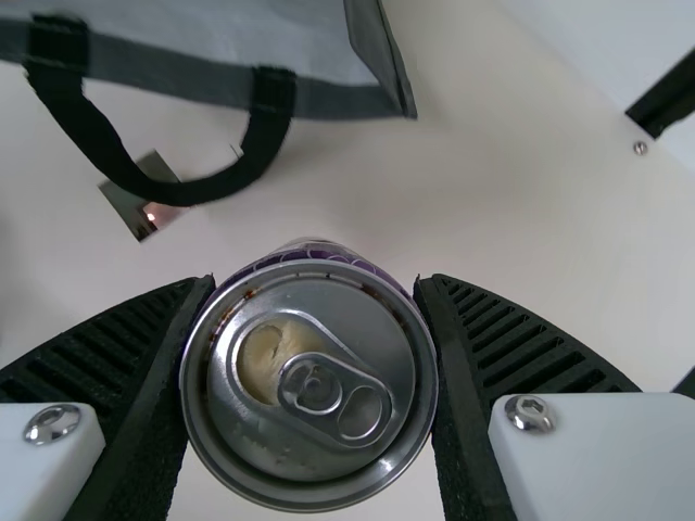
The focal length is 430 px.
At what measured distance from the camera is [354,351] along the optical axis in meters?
0.092

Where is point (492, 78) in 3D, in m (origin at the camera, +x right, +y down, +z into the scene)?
(0.143, -0.180, 0.420)

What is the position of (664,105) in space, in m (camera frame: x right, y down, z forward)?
(0.286, -0.139, 0.382)

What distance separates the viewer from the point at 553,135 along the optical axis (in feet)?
1.331

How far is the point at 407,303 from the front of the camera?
0.307ft

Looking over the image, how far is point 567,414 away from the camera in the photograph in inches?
2.49

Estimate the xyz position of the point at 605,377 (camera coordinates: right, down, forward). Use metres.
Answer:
(0.045, 0.021, 0.074)

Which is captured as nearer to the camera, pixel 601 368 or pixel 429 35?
pixel 601 368

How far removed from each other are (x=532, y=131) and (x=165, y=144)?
1.133 feet

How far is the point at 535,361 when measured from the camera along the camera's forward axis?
7.9 cm

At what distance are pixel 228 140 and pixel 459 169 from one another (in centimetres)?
21.5

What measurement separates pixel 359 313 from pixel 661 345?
0.378 m

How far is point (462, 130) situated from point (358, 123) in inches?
3.86

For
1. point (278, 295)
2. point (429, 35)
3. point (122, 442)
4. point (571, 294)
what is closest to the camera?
point (122, 442)

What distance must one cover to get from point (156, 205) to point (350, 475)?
34.4 centimetres

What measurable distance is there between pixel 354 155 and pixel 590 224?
223 mm

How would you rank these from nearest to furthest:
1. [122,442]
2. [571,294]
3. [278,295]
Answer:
1. [122,442]
2. [278,295]
3. [571,294]

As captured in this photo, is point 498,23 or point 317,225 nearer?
point 317,225

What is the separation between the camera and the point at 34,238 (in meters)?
0.365

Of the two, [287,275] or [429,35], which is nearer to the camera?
[287,275]

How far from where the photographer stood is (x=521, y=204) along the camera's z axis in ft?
1.269

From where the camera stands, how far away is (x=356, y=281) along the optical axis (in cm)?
9.4

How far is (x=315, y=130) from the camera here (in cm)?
39.9
